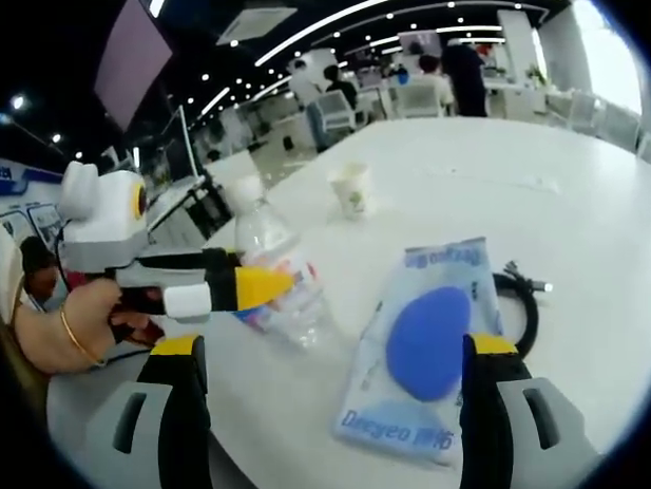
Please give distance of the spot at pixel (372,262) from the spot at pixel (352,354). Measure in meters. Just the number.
0.129
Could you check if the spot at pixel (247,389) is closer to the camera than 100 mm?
no
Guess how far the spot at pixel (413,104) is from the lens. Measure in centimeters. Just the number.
197.2
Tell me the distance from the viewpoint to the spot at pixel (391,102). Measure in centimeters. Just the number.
296.0
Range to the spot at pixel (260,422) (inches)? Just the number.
6.6
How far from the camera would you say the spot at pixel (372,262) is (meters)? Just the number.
0.294
